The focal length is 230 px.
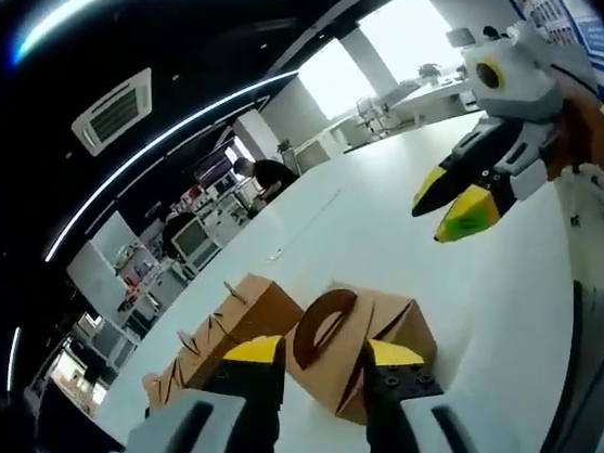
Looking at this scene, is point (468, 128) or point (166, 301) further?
point (166, 301)

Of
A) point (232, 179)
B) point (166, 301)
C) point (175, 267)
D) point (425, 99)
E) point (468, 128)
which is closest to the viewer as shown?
point (468, 128)

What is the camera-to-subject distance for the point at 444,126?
641 millimetres

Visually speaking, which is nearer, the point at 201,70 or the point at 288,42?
the point at 201,70

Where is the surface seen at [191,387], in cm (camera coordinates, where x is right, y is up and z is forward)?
(-14.9, -20.4, 21.6)

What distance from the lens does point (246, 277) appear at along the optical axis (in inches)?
14.03

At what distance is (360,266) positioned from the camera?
350mm

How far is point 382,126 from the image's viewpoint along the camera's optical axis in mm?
4197

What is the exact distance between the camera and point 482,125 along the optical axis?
0.150m

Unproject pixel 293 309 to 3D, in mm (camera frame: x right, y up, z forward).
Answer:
(-13, -118, 312)

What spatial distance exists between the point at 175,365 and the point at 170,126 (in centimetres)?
427.3

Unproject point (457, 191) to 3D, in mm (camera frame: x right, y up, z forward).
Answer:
(132, 32, 162)

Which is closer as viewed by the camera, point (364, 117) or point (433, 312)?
point (433, 312)

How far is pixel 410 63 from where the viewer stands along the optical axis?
3.065 m

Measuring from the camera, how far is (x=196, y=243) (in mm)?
2510

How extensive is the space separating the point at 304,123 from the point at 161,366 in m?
5.652

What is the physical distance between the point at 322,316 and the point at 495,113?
0.233 metres

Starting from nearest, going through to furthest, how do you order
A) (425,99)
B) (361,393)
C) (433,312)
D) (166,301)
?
1. (361,393)
2. (433,312)
3. (425,99)
4. (166,301)

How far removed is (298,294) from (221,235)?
2868 mm

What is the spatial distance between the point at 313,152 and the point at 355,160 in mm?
3657

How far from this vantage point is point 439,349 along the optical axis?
16.3 centimetres

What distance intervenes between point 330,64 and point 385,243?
5105mm

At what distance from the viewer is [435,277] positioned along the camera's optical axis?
235mm
